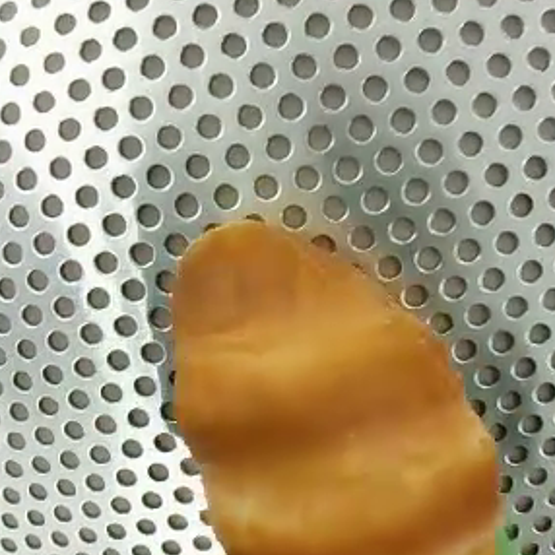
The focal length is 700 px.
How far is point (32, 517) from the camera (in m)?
0.157
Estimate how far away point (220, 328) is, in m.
0.098
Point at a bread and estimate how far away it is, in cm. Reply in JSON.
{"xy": [334, 435], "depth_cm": 9.5}
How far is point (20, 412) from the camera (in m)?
0.148
